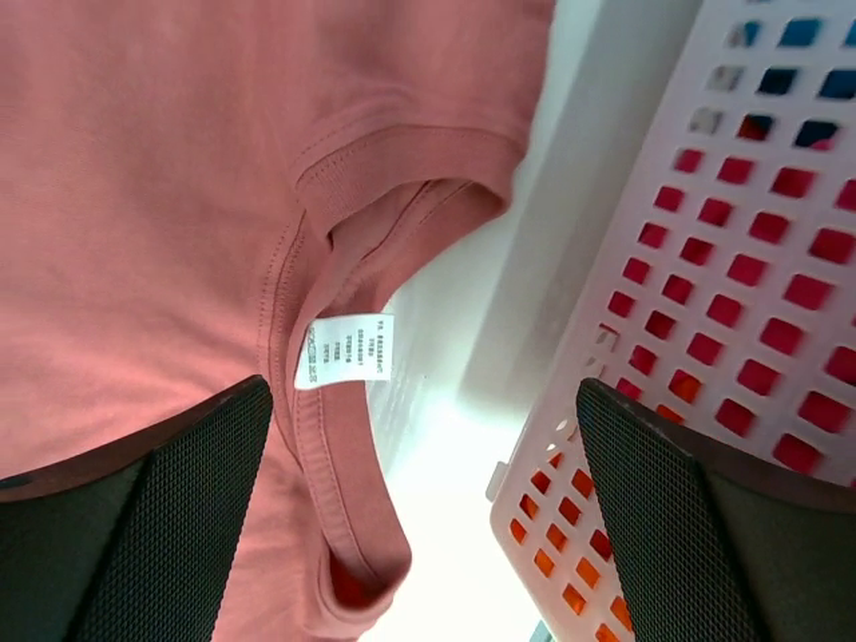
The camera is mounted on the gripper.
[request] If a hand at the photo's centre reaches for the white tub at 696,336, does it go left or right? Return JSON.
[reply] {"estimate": "right"}
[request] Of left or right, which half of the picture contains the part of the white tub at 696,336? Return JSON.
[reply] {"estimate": "right"}
